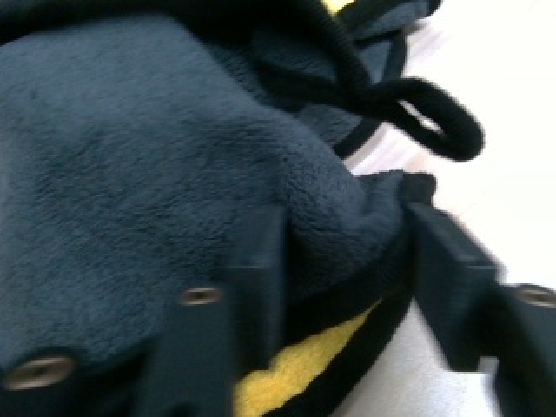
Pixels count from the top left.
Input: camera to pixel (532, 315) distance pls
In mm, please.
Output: I'd say 57 mm.
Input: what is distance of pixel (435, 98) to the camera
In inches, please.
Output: 4.4 in or so.
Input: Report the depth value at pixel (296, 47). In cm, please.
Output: I'd say 13.2 cm.
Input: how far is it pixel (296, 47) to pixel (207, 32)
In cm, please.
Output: 4.1 cm
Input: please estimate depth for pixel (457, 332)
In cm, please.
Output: Maybe 7.0 cm.
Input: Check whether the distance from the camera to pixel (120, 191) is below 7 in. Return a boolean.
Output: True
